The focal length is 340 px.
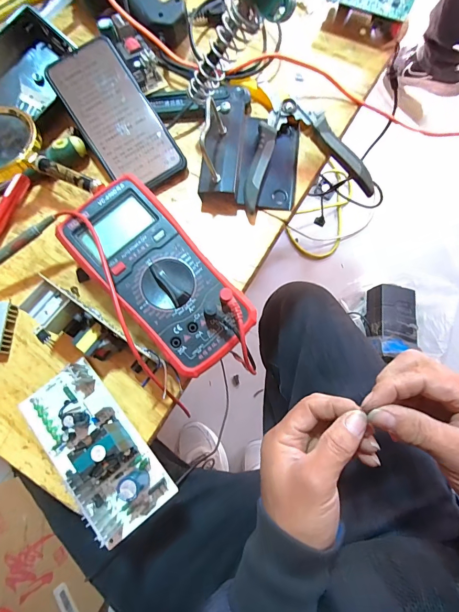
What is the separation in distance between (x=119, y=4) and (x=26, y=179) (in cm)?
21.9

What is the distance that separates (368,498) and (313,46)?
1.742 ft

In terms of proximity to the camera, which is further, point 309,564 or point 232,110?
point 232,110

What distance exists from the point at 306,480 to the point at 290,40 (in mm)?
479

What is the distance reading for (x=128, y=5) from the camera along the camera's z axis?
1.229ft

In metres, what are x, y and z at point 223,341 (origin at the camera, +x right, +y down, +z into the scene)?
(-0.005, 0.031, 0.287)

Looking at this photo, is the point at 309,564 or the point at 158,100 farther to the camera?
the point at 158,100

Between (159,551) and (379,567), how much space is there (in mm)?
215

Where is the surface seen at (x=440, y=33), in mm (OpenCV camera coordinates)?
(522, -675, 831)

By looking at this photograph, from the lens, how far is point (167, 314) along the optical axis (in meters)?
0.29

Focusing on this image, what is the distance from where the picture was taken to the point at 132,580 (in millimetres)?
338

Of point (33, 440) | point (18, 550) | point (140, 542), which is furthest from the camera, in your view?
point (18, 550)

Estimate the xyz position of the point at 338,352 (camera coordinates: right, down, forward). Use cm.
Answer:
(14.8, 6.3, 45.6)

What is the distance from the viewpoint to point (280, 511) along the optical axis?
0.808 feet

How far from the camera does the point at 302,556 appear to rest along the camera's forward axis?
0.24 metres

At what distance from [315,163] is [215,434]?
632 millimetres

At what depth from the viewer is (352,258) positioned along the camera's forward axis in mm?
907

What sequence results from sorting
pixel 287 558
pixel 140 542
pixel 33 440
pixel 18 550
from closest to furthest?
1. pixel 287 558
2. pixel 33 440
3. pixel 140 542
4. pixel 18 550

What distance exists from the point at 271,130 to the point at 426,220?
0.74m

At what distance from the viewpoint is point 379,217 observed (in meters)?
0.92

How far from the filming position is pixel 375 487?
1.248 ft

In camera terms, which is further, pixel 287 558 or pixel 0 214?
pixel 0 214

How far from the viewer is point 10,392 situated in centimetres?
31.6
